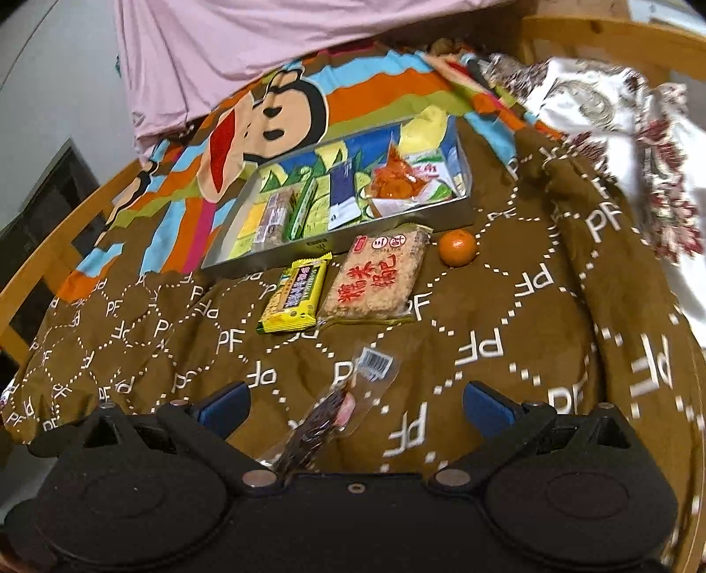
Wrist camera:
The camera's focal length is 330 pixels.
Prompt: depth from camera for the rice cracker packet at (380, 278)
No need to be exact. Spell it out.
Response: Two hundred seventy-three millimetres

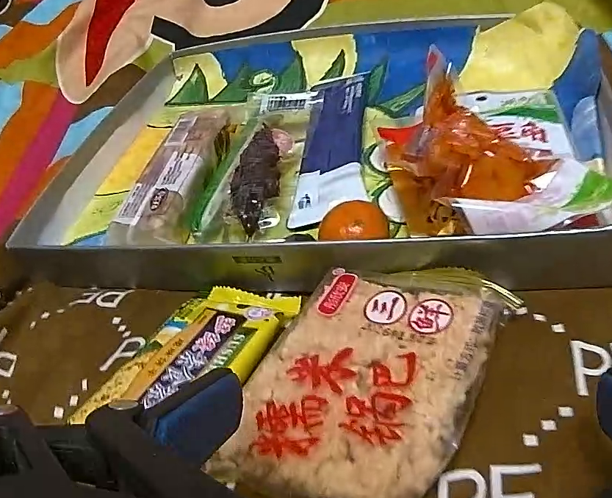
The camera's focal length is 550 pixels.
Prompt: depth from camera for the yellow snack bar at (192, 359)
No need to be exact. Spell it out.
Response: Two hundred sixteen millimetres

